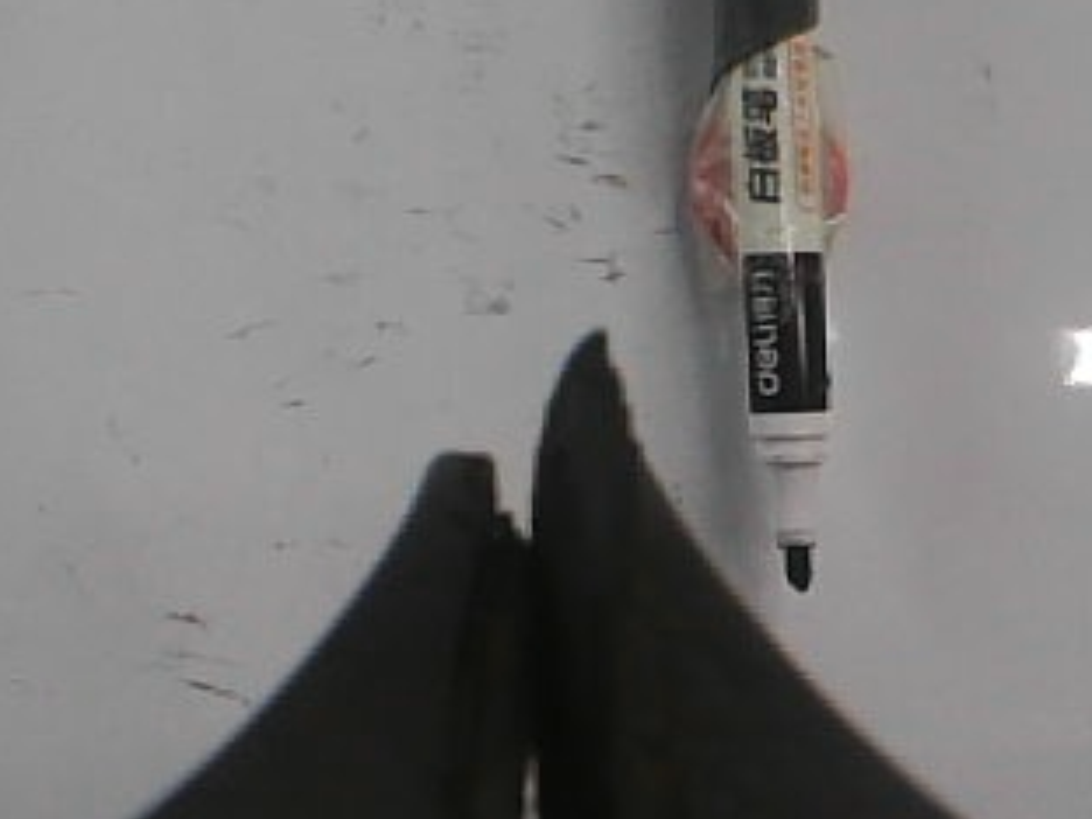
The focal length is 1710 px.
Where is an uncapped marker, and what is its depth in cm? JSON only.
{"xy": [775, 208], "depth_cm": 30.1}
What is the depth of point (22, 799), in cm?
31.3
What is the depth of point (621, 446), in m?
0.114
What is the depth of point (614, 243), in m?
0.328
